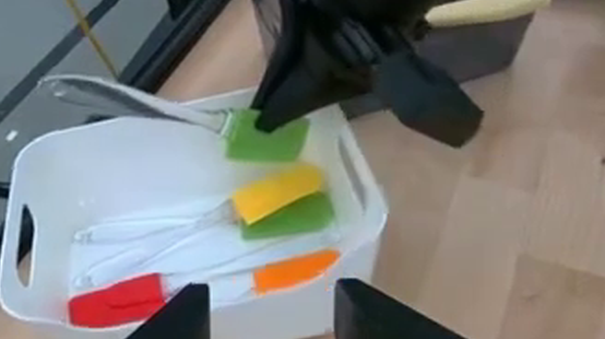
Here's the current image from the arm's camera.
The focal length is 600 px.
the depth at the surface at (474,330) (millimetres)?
350mm
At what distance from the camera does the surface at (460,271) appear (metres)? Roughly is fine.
0.38m
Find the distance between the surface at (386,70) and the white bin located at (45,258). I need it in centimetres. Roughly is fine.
23cm
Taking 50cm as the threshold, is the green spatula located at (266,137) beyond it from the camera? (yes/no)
No
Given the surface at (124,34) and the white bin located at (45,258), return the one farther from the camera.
The surface at (124,34)
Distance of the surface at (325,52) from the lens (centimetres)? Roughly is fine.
31cm
